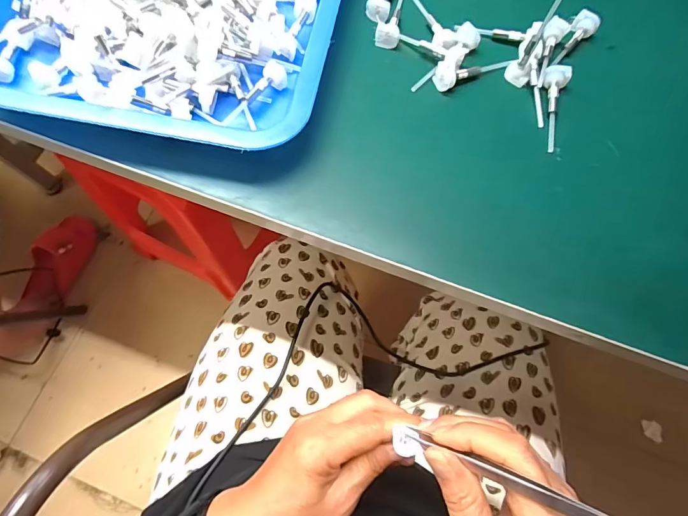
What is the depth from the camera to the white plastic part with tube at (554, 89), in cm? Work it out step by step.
Opposite edges: (568, 65), (547, 152)
Actual size parallel to the image plane ≈ 6.5 cm
Size in the image = √((568 − 547)² + (152 − 65)²) = 89 px
Focal length ≈ 400 px
Distance = focal length × actual size / size in the image = 400 × 6.5 / 89 = 29.2 cm
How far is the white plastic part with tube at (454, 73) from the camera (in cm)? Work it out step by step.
Opposite edges: (411, 90), (512, 60)
Actual size parallel to the image plane ≈ 7.9 cm
Size in the image = √((512 − 411)² + (90 − 60)²) = 105 px
Distance = focal length × actual size / size in the image = 400 × 7.9 / 105 = 30.1 cm
